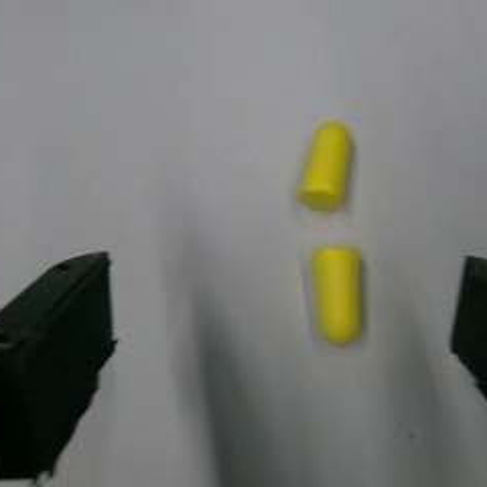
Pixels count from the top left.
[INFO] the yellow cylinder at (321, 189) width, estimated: 0.011 m
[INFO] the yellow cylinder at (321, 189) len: 0.025 m
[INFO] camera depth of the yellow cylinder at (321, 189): 0.118 m
